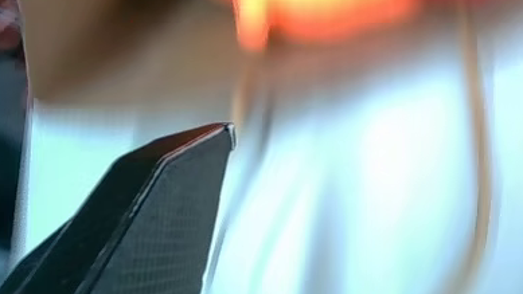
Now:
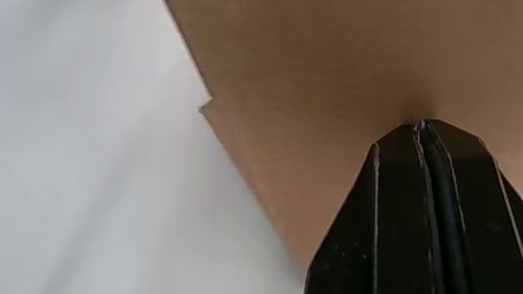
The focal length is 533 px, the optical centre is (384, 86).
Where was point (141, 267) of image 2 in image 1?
out of view
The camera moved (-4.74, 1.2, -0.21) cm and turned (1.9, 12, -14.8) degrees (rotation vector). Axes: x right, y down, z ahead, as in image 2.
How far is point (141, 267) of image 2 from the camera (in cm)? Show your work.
Match in image 1: out of view, so can't triangulate
Estimated depth ≈ 15.0 cm
